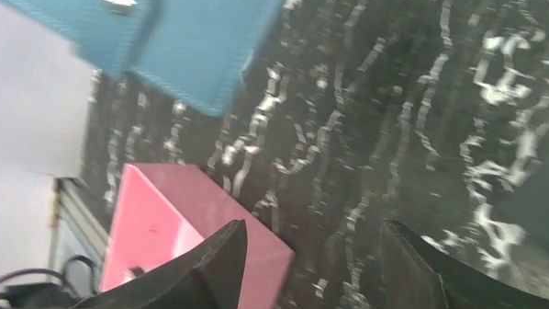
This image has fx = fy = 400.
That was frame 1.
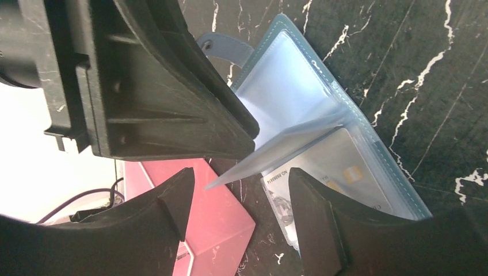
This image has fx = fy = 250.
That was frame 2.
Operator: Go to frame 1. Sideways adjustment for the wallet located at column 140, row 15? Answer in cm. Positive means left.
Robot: 5.7
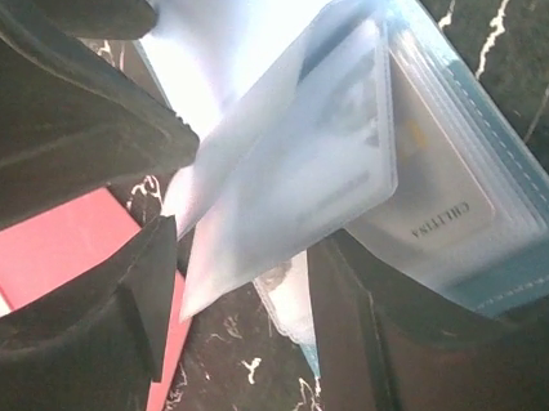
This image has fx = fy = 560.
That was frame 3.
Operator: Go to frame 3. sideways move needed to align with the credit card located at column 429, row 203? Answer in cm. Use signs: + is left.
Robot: -5.8
